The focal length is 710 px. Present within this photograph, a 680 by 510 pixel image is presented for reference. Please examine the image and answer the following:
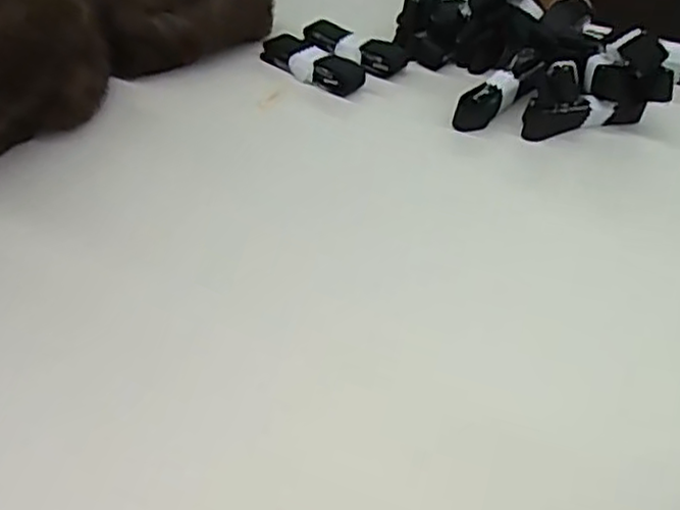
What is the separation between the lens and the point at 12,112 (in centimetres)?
81.8

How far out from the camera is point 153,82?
0.998m

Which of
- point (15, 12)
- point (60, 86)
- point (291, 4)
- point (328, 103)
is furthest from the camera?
point (291, 4)

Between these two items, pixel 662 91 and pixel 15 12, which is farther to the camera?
pixel 662 91

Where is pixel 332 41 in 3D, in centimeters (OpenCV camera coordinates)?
(-1.1, -31.6, 105.4)

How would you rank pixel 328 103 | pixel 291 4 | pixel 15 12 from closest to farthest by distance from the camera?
1. pixel 15 12
2. pixel 328 103
3. pixel 291 4

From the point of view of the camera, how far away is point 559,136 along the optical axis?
3.123 ft

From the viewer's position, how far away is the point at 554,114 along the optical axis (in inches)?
36.12

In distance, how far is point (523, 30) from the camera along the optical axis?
101.6 cm

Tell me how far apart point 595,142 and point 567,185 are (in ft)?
0.269

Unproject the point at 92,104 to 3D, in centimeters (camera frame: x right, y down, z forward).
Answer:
(-31.9, -19.4, 91.7)

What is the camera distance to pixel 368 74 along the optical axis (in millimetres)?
1018

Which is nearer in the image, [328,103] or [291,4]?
[328,103]

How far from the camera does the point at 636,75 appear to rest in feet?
2.921

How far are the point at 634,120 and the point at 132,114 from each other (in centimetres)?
67.8

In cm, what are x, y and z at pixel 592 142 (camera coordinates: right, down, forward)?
(33.7, -15.0, 95.3)

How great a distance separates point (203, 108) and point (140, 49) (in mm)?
120

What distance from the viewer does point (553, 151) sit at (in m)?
0.940

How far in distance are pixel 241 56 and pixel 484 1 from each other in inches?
14.19

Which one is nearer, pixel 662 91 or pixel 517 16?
pixel 662 91

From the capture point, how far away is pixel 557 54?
97.9 cm

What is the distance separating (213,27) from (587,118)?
538mm

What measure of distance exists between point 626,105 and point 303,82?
434mm
